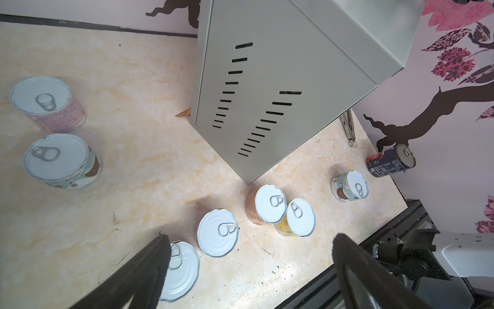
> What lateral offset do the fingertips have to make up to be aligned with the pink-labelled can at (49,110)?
33.4cm to the left.
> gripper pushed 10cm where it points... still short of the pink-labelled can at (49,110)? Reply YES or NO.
YES.
